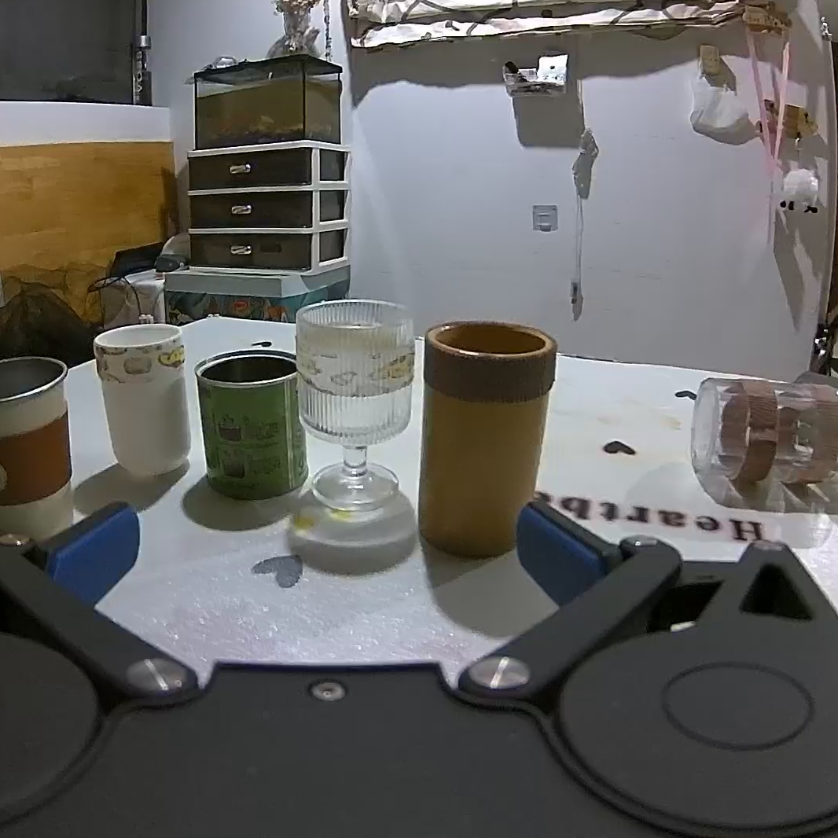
1. If the white ceramic cup at 143,357 slides right in the image, does the sideways gap between it and the tall tan cylinder cup at 487,374 get smaller?
Yes.
2. In a copy of this image mirrored left-to-right, is the white ceramic cup at 143,357 to the right or left of the tall tan cylinder cup at 487,374?
Right.
